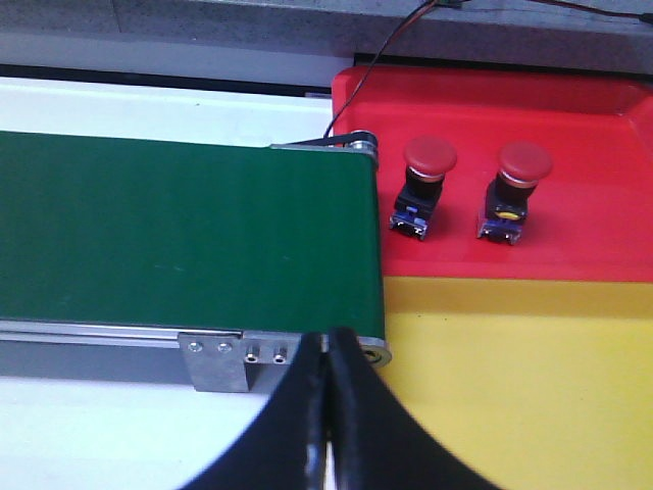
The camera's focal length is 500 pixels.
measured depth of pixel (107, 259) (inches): 11
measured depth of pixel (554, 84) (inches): 20
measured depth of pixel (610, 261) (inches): 16
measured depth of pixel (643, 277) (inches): 14
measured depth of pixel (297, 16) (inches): 18
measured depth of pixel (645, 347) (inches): 14
